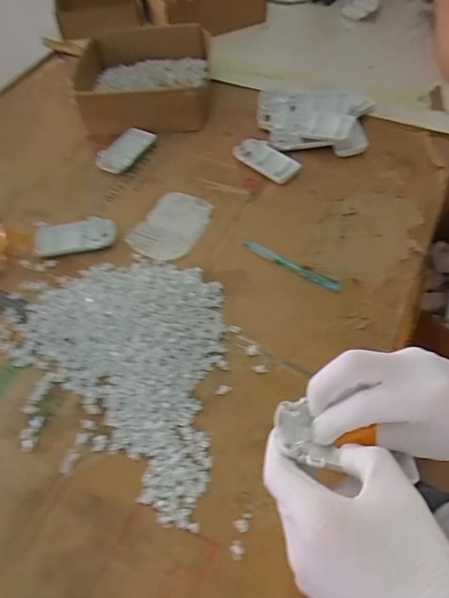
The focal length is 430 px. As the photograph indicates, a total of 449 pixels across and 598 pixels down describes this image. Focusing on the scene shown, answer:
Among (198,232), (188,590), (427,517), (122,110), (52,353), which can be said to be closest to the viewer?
(427,517)

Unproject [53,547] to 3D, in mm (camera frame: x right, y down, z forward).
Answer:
(-144, 209, 357)

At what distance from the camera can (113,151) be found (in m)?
0.63

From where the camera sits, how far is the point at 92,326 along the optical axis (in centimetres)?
46.1

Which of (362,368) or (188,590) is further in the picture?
(188,590)

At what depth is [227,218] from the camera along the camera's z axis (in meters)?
0.56

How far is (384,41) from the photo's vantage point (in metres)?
0.75

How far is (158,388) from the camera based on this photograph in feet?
1.40

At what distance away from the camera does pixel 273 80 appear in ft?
2.32

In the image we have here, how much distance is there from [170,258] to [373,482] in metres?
0.36

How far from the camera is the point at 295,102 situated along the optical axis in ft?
2.10

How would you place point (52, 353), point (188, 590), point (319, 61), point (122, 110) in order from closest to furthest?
point (188, 590), point (52, 353), point (122, 110), point (319, 61)

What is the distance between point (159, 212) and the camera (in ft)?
1.89

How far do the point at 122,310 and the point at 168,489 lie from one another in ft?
0.61

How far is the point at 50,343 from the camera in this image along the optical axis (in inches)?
18.31

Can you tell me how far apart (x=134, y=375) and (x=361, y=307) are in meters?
0.26

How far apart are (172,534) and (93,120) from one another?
1.865 feet

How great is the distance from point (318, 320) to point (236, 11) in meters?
0.70

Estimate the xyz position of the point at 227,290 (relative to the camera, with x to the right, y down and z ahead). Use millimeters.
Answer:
(4, -9, 499)

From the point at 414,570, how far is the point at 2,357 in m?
0.42

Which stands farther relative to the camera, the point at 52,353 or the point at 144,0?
the point at 144,0

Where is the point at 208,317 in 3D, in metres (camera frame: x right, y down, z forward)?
(-0.018, 0.020, 0.474)

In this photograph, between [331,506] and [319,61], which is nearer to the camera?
[331,506]
